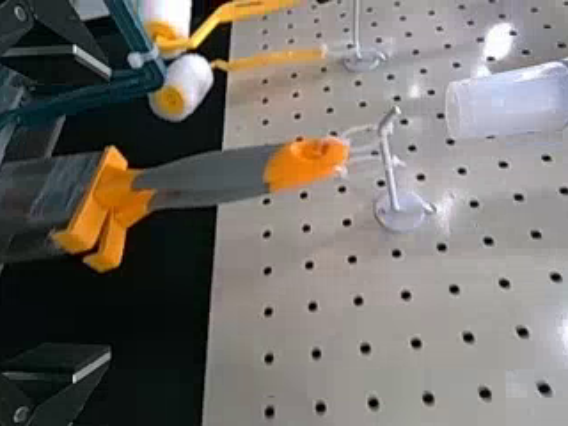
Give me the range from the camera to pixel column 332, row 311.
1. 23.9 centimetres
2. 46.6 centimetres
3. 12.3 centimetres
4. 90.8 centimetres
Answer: 1.
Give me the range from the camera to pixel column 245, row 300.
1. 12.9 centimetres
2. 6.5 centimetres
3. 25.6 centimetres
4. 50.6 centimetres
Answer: 3.
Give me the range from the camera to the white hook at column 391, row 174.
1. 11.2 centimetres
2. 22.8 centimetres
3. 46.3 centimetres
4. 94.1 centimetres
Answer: 2.
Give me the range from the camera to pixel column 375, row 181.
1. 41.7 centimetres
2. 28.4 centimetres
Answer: 2.
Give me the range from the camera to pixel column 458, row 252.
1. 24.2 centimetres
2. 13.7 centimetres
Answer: 1.
